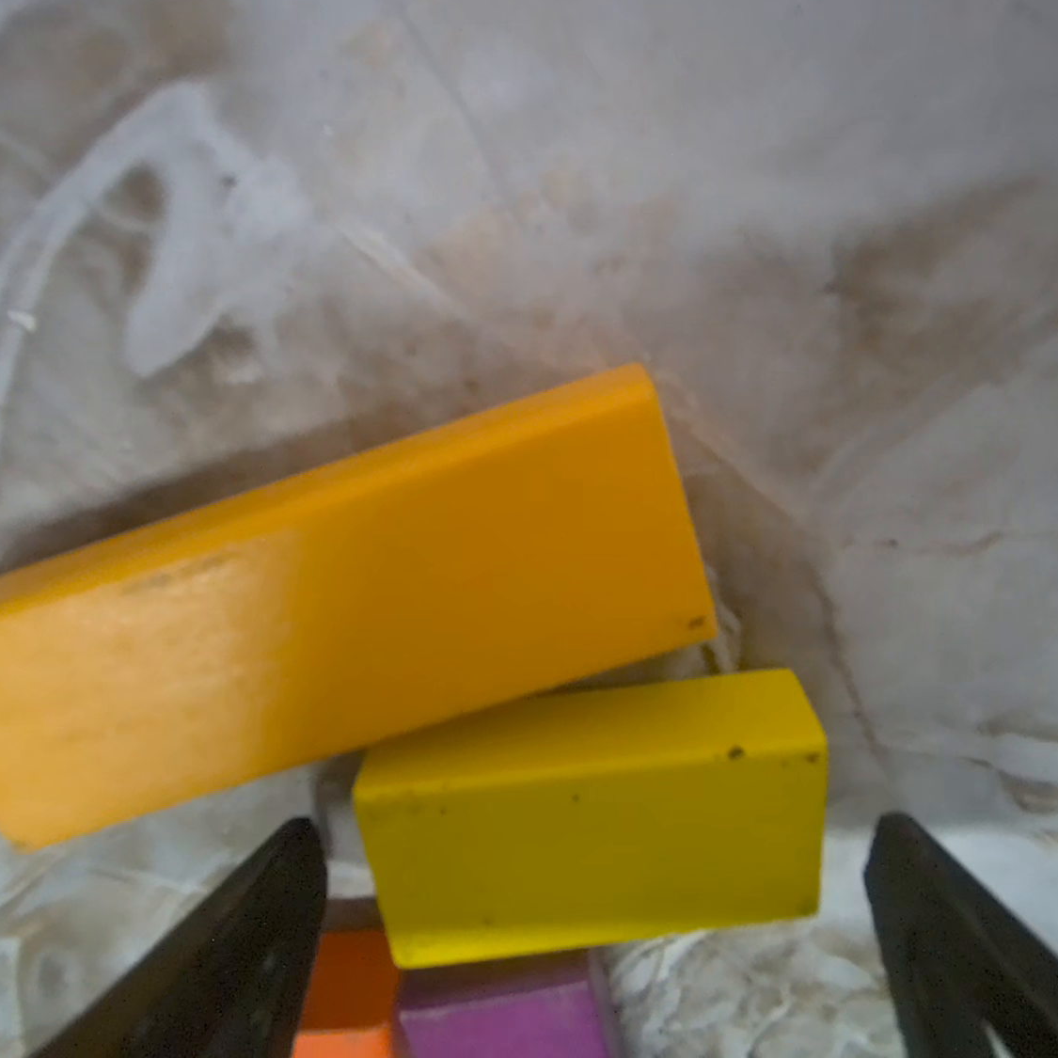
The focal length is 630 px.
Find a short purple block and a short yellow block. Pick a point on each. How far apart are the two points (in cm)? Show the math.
Short purple block: pixel (501, 1014), depth: about 9.5 cm
Short yellow block: pixel (589, 818), depth: about 8.4 cm
Gap in the image plane: about 3.5 cm
Depth gap = 9.5 - 8.4 = 1.1 cm
Straight-line distance = sqrt(gap in the image plane^2 + depth gap^2) = sqrt(3.5^2 + 1.1^2) = 3.7 cm
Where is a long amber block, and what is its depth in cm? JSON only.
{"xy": [295, 605], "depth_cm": 6.9}
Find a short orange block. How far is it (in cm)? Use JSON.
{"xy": [344, 993], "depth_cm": 9.6}
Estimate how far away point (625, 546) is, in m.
0.069
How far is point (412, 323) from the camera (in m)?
0.075
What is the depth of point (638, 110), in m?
0.069
